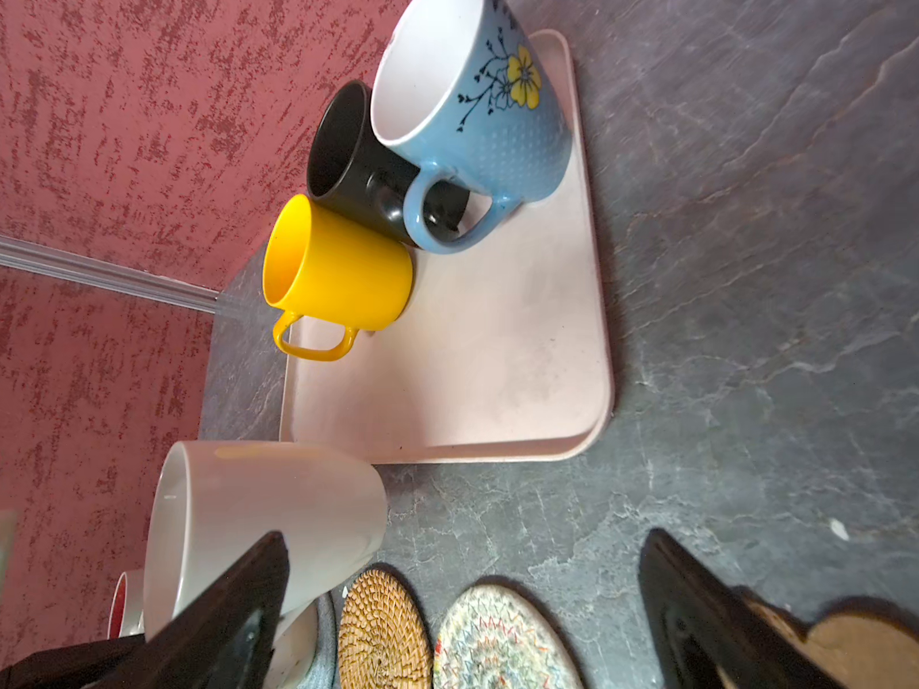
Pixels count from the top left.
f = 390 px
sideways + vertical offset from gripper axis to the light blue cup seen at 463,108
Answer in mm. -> Move 5mm right and 94mm up.
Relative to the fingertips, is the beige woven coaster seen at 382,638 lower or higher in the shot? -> In the shot, the beige woven coaster seen at 382,638 appears lower than the fingertips.
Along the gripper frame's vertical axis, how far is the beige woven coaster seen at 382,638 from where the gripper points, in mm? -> You'd move 217mm down.
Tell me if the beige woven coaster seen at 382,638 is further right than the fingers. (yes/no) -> No.
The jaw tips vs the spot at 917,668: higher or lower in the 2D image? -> In the 2D image, the jaw tips appear higher than the spot at 917,668.
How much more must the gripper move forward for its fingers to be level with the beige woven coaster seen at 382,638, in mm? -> About 94mm, forward only.
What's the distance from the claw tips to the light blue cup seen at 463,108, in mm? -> 164mm, roughly.
